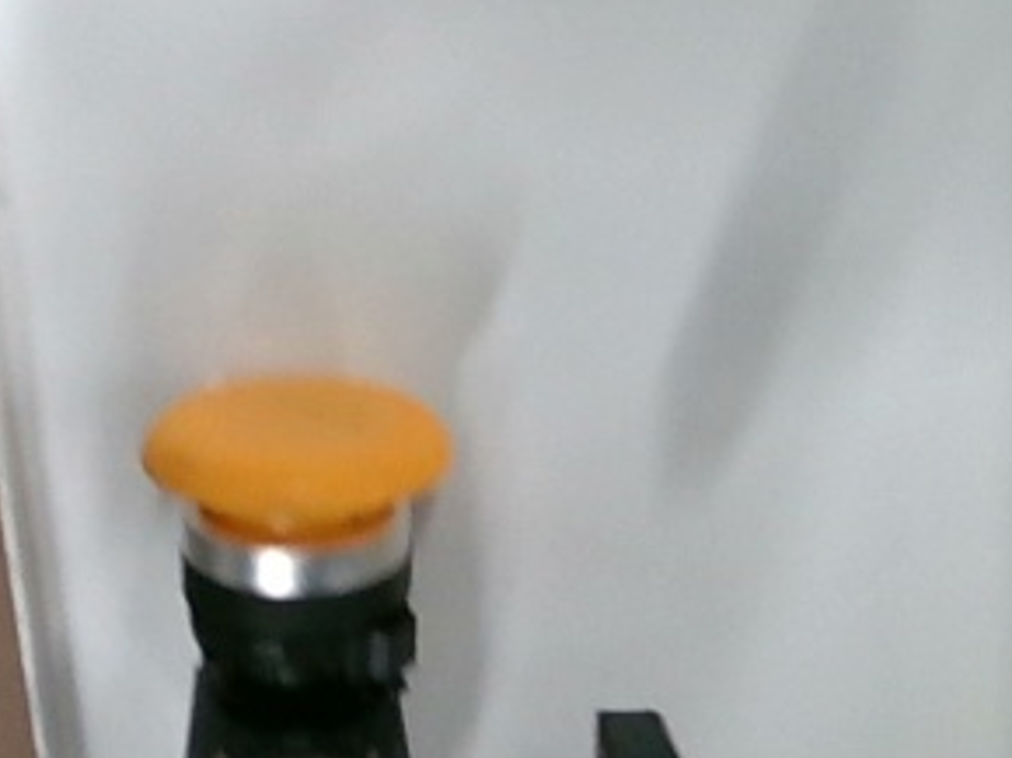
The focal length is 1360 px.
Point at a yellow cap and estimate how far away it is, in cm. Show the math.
Pixel: (301, 459)
Edge pixels: (144, 459), (448, 459)
Apparent size = 448 − 144 = 304 px
Physical size ≈ 4.1 cm
Depth = focal length × physical size ÷ apparent size = 1360 × 4.1 ÷ 304 = 18.3 cm
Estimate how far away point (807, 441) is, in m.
0.193
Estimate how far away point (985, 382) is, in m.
0.187
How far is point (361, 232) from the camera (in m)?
0.190
